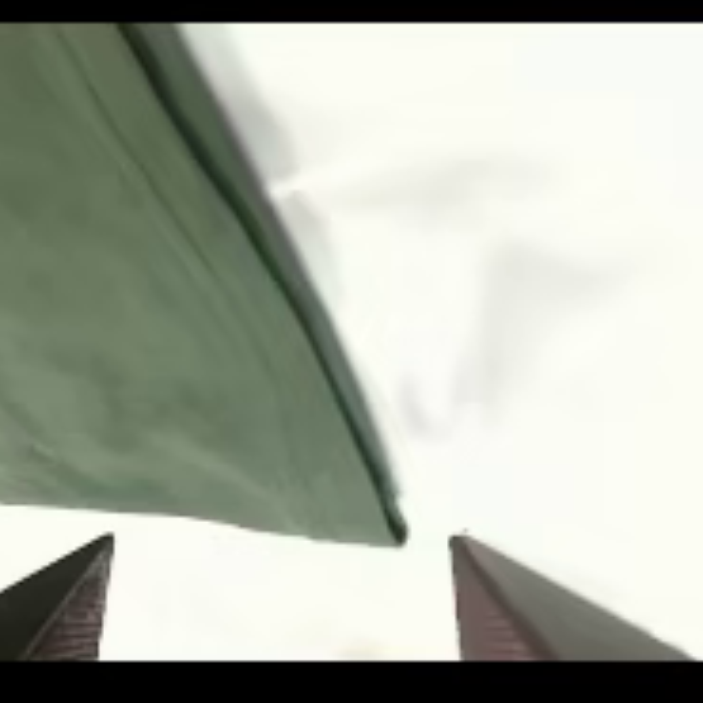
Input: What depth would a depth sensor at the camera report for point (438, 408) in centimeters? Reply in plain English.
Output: 19.4 cm or so.
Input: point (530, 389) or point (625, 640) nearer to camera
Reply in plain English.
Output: It looks like point (625, 640) is nearer.
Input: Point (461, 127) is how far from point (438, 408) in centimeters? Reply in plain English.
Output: I get 6.6 cm.
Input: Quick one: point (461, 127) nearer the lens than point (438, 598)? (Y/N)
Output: Y
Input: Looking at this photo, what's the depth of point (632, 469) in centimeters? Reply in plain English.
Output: It's 18.3 cm away.
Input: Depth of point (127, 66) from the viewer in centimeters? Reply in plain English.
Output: It's 16.9 cm away.
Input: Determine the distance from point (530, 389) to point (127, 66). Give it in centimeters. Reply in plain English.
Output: About 10.3 cm, straight-line.
